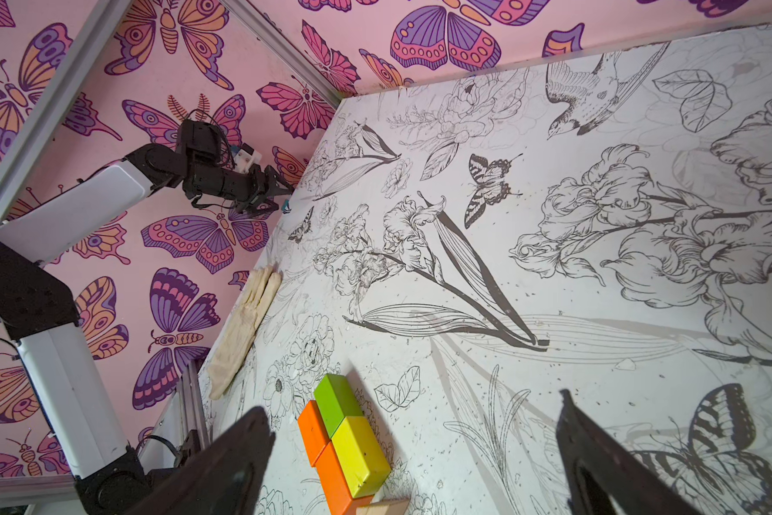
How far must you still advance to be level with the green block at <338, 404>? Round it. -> Around 16cm to go.
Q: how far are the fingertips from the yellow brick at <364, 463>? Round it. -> approx 22cm
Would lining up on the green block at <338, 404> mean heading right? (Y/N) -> N
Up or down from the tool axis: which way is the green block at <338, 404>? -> Go down.
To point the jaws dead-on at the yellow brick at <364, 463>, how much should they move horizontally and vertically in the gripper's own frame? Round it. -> Go 4cm to the left and 19cm down.
